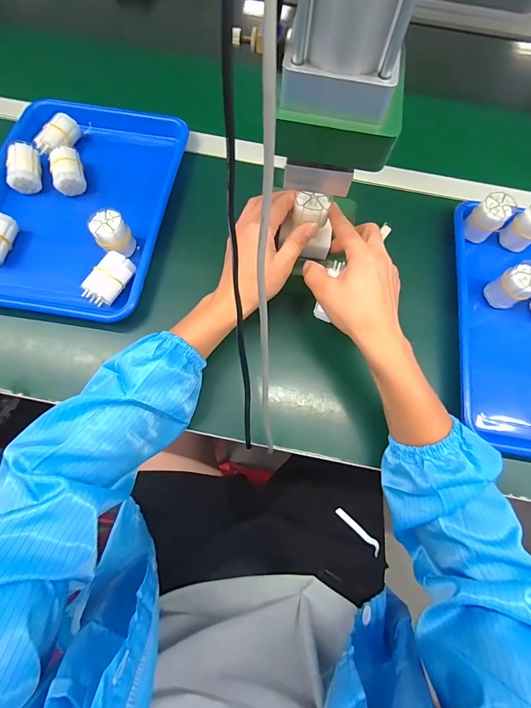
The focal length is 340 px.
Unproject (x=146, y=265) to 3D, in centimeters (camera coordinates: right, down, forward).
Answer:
(-14.9, -11.5, 41.6)

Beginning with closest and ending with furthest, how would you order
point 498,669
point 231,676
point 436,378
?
1. point 498,669
2. point 231,676
3. point 436,378

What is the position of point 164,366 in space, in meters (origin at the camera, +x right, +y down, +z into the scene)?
(-0.095, 0.008, 0.326)

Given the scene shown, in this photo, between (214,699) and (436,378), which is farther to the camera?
(436,378)

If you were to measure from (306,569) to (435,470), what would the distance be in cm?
27.4

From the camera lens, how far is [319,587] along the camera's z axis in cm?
47.8

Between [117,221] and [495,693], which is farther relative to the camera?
[117,221]

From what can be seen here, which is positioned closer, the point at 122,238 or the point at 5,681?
the point at 5,681

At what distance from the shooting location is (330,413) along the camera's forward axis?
0.40m

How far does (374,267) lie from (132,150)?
1.368 feet

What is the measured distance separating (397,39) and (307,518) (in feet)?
1.76

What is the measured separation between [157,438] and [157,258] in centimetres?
23.7

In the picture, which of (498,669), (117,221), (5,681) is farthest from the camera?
(117,221)

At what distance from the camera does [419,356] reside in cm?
47.0

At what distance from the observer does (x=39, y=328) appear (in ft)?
1.37

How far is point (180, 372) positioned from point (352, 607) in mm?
367

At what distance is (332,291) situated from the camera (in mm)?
327

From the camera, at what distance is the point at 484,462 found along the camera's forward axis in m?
0.31

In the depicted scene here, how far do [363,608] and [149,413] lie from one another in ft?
1.18

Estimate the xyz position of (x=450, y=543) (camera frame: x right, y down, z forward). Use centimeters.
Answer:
(16.3, 16.2, 32.1)

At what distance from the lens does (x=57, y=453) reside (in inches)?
11.69

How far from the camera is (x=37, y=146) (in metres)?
0.45

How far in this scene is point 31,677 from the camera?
236 millimetres
